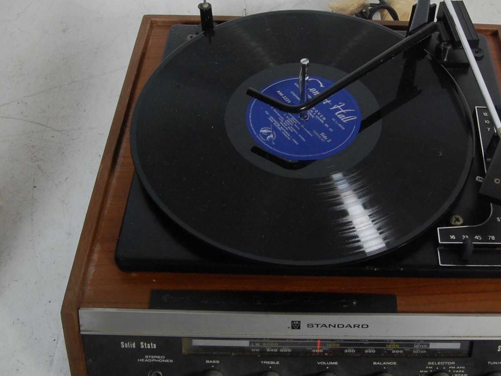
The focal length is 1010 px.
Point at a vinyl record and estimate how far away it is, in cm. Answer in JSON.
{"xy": [294, 158], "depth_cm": 84.1}
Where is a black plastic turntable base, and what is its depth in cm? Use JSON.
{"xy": [421, 255], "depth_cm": 81.1}
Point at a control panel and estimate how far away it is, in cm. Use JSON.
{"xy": [324, 368], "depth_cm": 82.9}
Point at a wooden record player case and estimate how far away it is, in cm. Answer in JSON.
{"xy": [410, 292], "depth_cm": 81.5}
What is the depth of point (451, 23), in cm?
93.8
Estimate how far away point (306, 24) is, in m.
0.94
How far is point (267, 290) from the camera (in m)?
0.81
